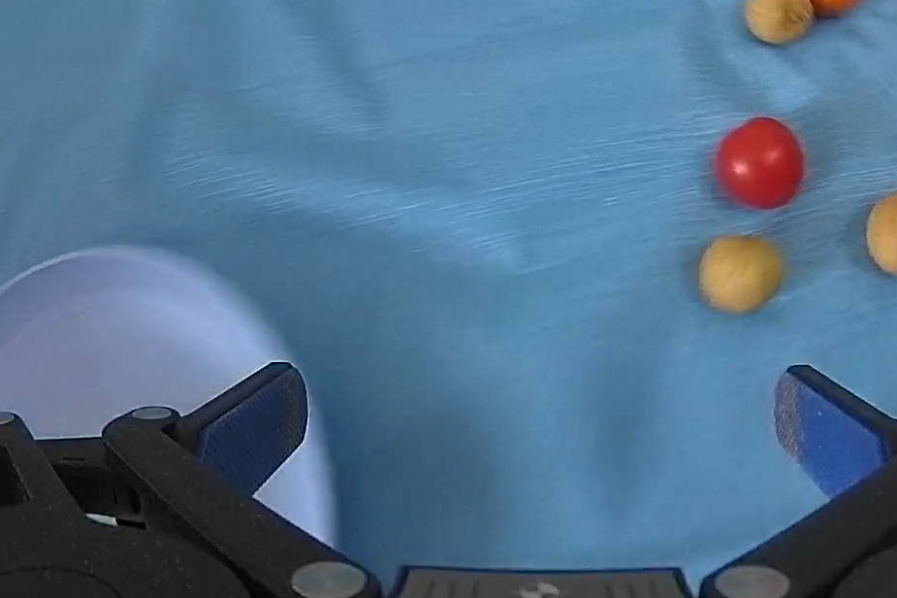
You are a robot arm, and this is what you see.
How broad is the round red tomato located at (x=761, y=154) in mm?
about 31 mm

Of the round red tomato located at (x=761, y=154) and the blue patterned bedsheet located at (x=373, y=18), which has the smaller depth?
the round red tomato

